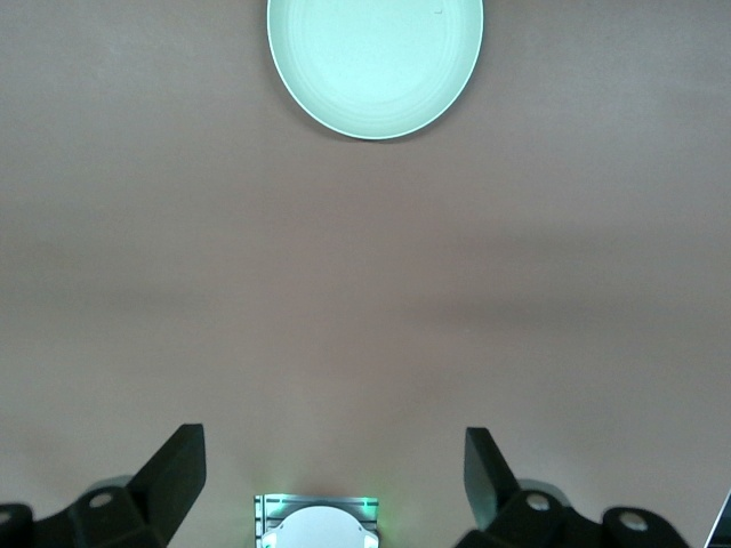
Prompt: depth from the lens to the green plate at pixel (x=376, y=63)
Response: about 48.8 cm

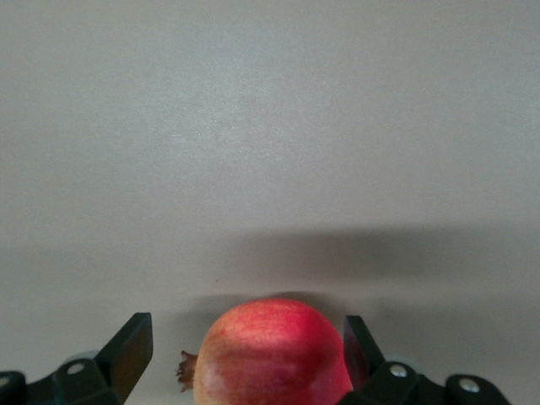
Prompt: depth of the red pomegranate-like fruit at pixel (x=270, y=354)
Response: about 15.4 cm

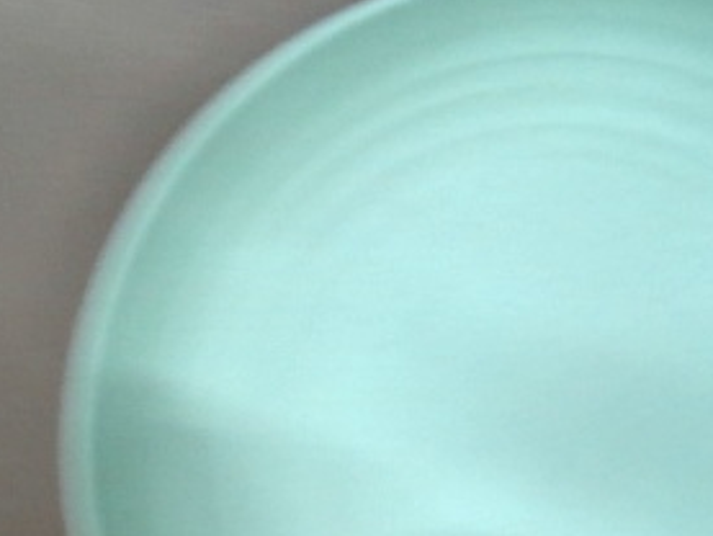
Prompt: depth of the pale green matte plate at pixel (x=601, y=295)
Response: about 23.6 cm

